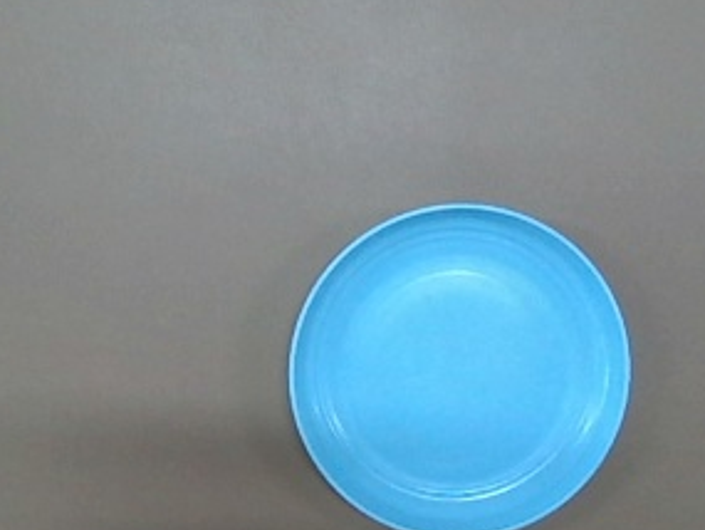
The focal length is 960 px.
Measured from the camera, the spot at pixel x=256, y=179 is 57.1cm away.
Looking through the camera, the spot at pixel x=508, y=53 is about 57.2cm away.
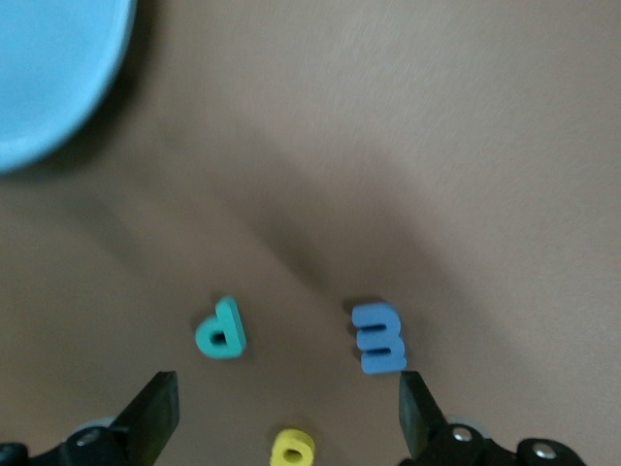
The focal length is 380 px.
Measured from the camera, the spot at pixel x=176, y=417 is 14.9cm away.
Looking through the camera, the spot at pixel x=538, y=101 is about 17.0cm away.
